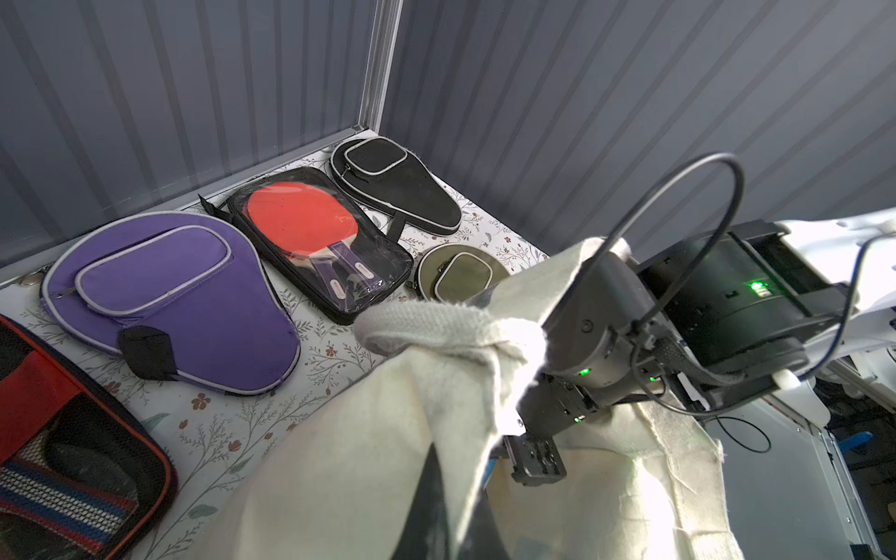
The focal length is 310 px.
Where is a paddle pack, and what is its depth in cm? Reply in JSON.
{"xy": [160, 290], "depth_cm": 36.7}
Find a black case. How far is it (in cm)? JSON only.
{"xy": [387, 259], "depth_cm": 51.0}
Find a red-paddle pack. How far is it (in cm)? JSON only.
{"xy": [309, 230], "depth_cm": 48.5}
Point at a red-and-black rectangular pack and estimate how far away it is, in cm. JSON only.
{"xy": [88, 479], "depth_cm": 26.4}
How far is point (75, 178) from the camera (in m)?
0.365
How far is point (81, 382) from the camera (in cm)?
29.3
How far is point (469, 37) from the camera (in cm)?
60.1
